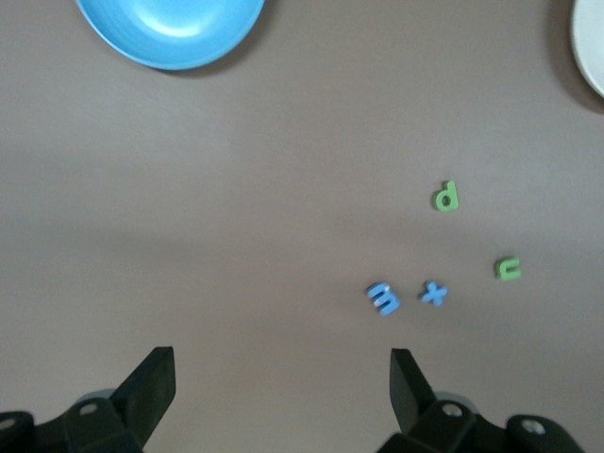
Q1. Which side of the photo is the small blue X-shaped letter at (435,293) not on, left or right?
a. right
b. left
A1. b. left

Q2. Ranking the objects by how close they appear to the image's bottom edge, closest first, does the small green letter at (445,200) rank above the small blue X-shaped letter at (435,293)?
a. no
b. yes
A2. a. no

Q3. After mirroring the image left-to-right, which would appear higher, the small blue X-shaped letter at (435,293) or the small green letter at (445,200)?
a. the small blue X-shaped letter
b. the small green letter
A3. b. the small green letter

